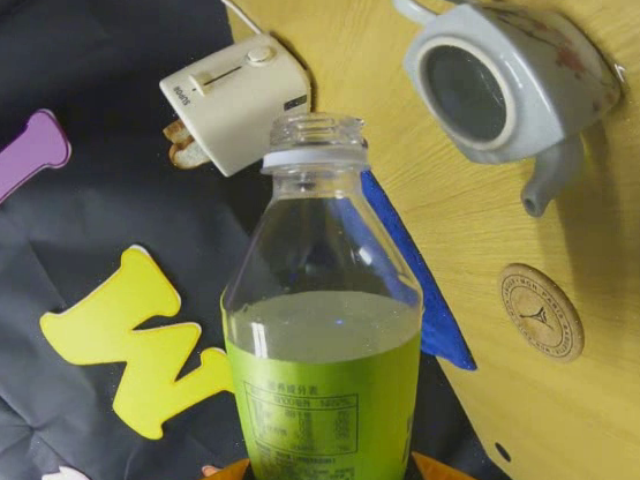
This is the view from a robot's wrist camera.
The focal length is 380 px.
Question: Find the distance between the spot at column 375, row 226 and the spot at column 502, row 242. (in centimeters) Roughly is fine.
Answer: 27 cm

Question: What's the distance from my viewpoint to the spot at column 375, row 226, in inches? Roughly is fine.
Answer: 4 in

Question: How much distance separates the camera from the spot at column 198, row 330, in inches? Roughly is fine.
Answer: 22 in

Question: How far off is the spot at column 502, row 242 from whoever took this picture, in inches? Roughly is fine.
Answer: 13 in

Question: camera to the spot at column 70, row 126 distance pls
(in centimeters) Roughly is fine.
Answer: 51 cm

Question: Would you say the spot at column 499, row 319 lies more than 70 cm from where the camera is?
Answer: No

